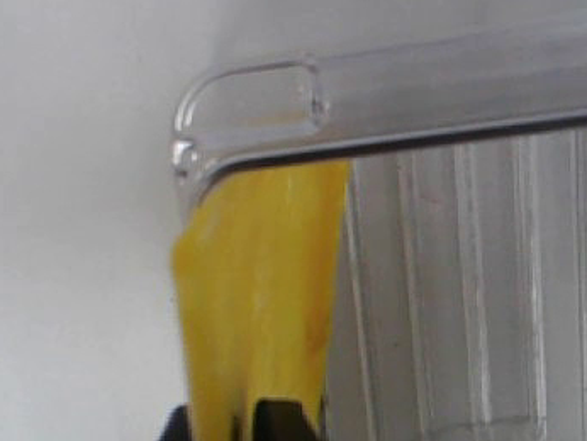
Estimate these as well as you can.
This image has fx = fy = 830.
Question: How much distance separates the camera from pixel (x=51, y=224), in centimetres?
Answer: approximately 16.6 cm

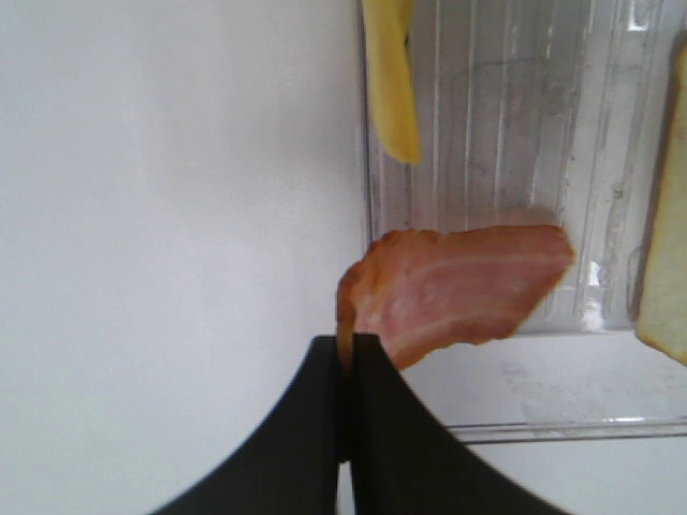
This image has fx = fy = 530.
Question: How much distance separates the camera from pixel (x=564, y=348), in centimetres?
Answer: approximately 21.9 cm

